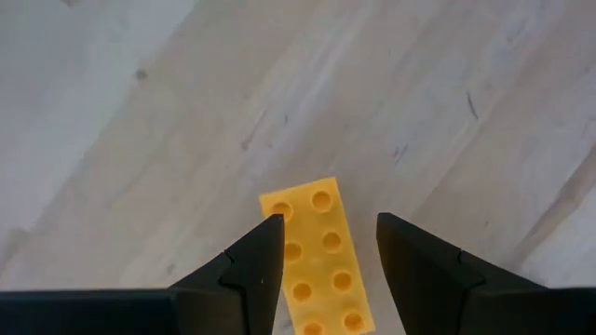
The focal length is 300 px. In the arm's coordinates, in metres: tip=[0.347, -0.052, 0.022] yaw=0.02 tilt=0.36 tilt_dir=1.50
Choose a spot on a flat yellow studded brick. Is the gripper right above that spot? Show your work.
Flat yellow studded brick: pixel (319, 263)
Where the gripper would land: (325, 219)
Error right in the image: about -0.002 m
Error up in the image: about -0.017 m
Image right, in the arm's axes = (cos(yaw), sin(yaw)) = (cos(0.02), sin(0.02)) = (1.000, 0.020)
Image up, in the arm's axes = (-sin(yaw), cos(yaw)) = (-0.020, 1.000)
Move = error right * image right + error up * image up = -0.002 * (1.000, 0.020) + (-0.017) * (-0.020, 1.000) = (-0.002, -0.017) m
Target = tip + move = (0.347, -0.052) + (-0.002, -0.017) = (0.345, -0.069) m
Distance to move = sqrt((-0.002)^2 + (-0.017)^2) = 0.017 m
Lined up (within 0.02 m)? 0.017 < 0.02, so yes
